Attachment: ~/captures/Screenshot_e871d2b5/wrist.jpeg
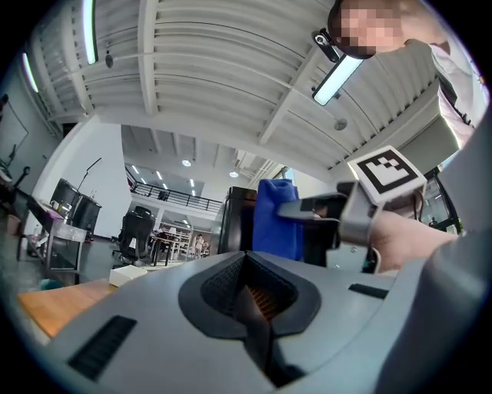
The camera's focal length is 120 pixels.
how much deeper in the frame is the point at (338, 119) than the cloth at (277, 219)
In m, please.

0.93 m

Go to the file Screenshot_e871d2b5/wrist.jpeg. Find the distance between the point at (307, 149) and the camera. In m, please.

2.13 m

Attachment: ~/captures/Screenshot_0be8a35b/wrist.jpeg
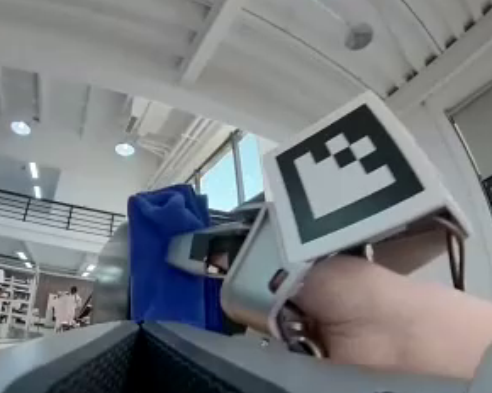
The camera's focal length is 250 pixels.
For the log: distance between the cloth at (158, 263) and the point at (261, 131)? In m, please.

2.40 m

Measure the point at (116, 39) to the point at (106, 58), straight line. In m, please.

0.19 m

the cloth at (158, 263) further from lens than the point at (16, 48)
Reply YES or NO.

NO

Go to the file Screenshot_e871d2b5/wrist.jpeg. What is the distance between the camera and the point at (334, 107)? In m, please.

1.23 m

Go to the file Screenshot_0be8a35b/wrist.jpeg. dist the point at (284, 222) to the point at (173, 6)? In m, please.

1.96 m

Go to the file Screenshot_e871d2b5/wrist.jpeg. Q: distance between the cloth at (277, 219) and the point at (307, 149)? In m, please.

2.51 m

